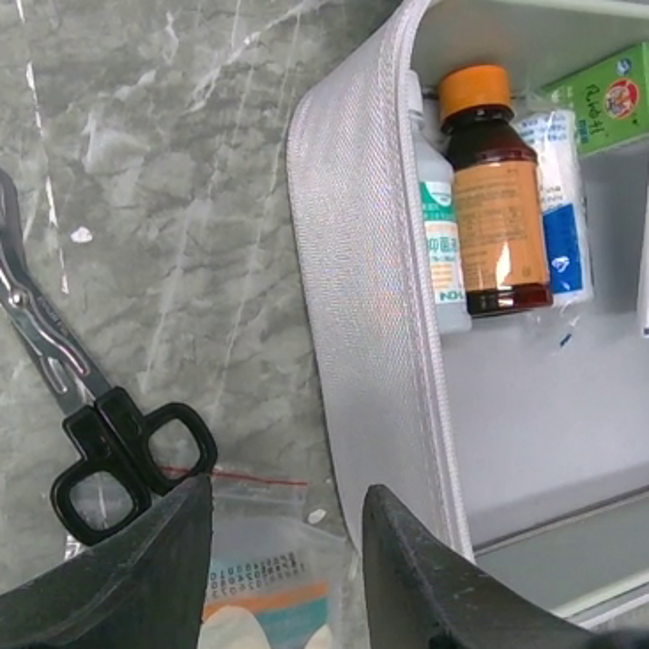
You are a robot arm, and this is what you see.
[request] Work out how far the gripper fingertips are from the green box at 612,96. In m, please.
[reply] 0.249 m.
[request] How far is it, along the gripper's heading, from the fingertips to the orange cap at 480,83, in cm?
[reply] 19.5 cm.
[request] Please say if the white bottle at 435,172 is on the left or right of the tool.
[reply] Right.
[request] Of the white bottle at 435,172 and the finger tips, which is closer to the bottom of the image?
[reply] The finger tips.
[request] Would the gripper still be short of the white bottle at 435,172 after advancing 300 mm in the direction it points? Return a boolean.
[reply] False
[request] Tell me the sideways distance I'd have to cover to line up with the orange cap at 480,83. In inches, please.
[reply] Right 2.7 in.
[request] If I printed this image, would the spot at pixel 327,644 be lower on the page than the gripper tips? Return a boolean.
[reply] True.
